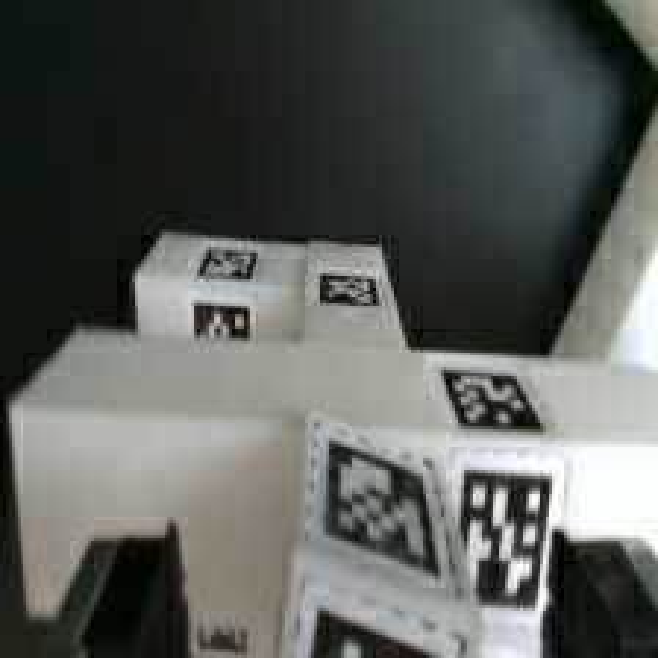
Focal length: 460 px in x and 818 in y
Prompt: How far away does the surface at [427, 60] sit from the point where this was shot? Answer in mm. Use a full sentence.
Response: From the viewpoint of this photo, the surface at [427, 60] is 180 mm away.

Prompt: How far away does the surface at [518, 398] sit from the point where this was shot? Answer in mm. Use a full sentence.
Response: From the viewpoint of this photo, the surface at [518, 398] is 117 mm away.

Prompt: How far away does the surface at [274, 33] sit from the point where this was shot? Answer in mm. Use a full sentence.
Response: From the viewpoint of this photo, the surface at [274, 33] is 178 mm away.

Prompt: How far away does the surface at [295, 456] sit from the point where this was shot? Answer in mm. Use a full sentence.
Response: From the viewpoint of this photo, the surface at [295, 456] is 105 mm away.

